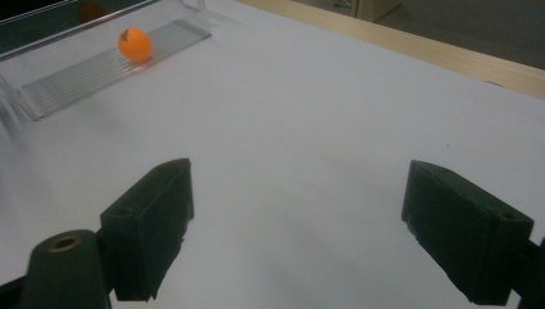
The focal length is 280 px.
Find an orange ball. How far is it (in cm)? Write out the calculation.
Position in the image: (135, 44)
Edges: (135, 28), (135, 61)
Span in pixels = 61 - 28 = 33 px
Physical span ≈ 3.9 cm
Distance = focal length · physical span / span in pixels = 280 · 3.9 / 33 = 33.1 cm
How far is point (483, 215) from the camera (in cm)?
6.3
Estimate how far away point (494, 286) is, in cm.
6.6
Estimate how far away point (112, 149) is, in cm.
27.2
